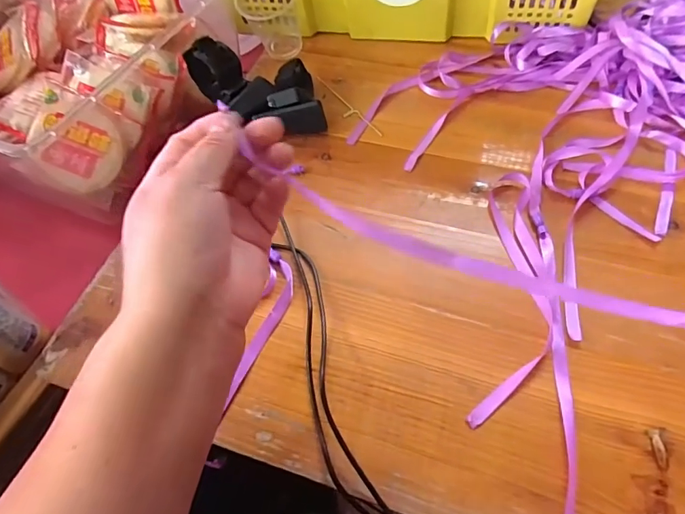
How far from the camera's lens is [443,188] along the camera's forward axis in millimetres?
424

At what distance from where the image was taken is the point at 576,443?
11.39 inches

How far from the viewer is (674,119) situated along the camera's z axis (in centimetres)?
42.1

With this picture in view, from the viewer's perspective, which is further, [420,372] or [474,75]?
[474,75]

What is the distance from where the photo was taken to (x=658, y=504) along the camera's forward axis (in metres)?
0.267

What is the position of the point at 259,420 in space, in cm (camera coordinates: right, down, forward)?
(-5.8, 11.7, 33.1)

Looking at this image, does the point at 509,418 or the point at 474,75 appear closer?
the point at 509,418

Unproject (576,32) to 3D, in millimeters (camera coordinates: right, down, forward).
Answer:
(258, -248, 486)

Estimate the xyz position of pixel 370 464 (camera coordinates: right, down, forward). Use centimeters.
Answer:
(1.9, 13.8, 30.4)

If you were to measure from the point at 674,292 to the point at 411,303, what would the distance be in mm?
205

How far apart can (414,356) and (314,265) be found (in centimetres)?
11.5

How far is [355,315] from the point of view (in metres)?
0.362

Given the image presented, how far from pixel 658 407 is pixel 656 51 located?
34.3 centimetres

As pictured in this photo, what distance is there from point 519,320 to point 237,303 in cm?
21.1

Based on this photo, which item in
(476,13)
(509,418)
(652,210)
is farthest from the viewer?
(476,13)

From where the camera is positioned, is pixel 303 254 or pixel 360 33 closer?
pixel 303 254

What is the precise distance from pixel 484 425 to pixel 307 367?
5.15 inches

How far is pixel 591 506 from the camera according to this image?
273mm

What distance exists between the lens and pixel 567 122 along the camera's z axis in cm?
44.7

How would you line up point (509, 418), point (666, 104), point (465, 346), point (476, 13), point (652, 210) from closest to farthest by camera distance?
1. point (509, 418)
2. point (465, 346)
3. point (652, 210)
4. point (666, 104)
5. point (476, 13)

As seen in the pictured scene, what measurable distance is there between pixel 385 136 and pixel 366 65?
12.9 centimetres

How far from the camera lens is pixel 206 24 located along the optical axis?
1.838ft

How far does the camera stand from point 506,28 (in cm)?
50.5
